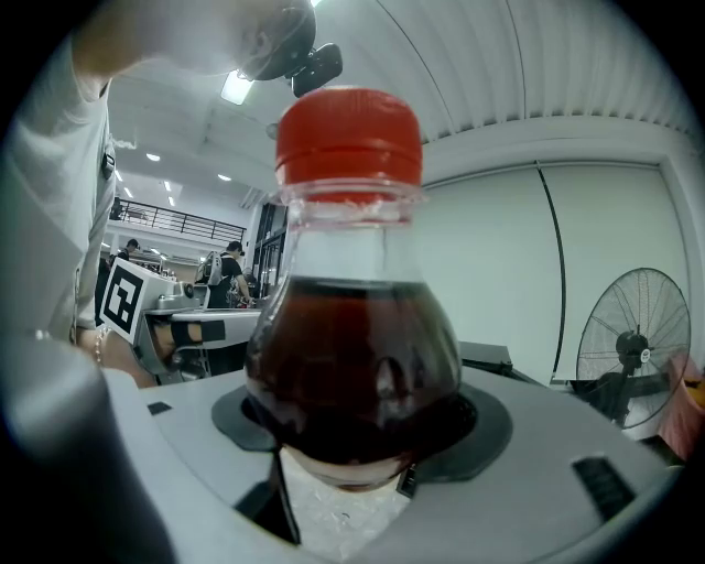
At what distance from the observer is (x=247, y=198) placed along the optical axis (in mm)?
5848

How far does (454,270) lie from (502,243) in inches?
19.65

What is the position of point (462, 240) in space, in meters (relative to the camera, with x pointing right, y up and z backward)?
(1.025, 0.364, -1.408)

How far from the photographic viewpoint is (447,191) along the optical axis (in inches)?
59.10

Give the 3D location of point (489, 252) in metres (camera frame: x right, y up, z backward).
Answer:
(1.197, 0.232, -1.234)

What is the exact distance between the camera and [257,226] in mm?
5965

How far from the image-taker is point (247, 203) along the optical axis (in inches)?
240.56

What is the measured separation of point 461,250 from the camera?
1413mm

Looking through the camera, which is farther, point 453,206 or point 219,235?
point 219,235

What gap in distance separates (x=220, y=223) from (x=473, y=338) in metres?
8.276

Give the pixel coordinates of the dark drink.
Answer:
[354,362]

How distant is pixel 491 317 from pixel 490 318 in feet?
0.045

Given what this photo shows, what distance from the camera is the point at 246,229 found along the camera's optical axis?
245.45 inches

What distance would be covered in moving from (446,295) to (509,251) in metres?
0.692

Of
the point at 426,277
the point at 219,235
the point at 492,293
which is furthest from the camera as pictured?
the point at 219,235

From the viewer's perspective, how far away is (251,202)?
19.694 ft

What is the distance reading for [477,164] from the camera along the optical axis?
118.3 centimetres

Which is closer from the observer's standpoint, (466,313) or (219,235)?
(466,313)
